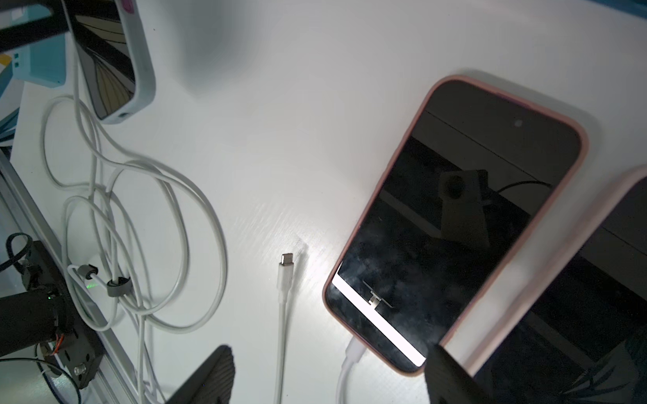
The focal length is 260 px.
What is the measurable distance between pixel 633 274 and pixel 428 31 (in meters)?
0.14

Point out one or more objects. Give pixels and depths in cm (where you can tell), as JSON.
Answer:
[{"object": "loose cable plug", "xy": [286, 262]}, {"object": "bench", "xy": [284, 100], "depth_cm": 19.1}, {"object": "pink-cased phone", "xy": [458, 221], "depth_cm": 13.7}]

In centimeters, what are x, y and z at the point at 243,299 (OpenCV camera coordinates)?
(-6.5, 7.5, 21.5)

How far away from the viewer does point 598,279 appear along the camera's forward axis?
0.375 feet

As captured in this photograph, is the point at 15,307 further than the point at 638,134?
Yes

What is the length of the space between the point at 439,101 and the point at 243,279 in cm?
18.2

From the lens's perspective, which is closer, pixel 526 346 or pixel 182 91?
pixel 526 346

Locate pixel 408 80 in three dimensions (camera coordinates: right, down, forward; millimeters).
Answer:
(49, -66, 154)

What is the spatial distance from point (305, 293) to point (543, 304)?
0.14 metres

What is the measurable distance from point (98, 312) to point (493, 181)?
43.0 cm

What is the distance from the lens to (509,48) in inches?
5.22

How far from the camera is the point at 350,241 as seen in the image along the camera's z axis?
164mm

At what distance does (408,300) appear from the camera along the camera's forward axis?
14.9 cm

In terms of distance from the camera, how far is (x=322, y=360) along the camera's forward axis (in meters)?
0.18

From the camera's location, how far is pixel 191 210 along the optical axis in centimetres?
23.9

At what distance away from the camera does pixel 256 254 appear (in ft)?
0.68

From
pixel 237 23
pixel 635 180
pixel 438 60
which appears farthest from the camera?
pixel 237 23

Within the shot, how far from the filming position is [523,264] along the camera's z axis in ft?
0.44
